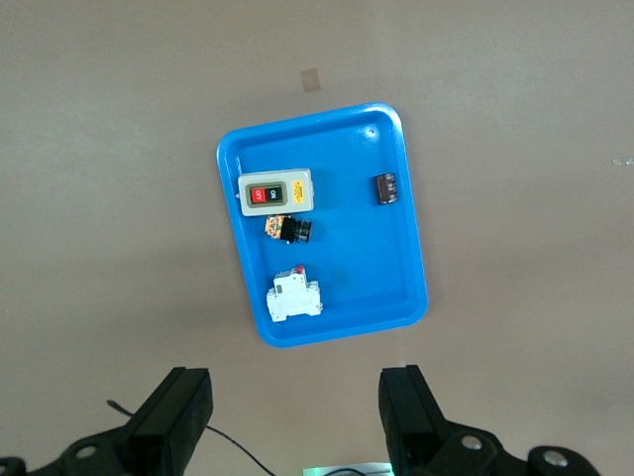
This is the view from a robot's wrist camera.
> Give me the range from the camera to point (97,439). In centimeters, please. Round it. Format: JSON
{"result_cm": 12}
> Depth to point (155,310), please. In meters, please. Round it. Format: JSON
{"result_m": 0.61}
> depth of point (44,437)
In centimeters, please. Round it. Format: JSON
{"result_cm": 66}
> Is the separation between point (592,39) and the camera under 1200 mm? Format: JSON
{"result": true}
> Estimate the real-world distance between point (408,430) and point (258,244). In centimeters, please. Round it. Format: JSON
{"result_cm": 47}
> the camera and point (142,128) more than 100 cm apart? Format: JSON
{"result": false}
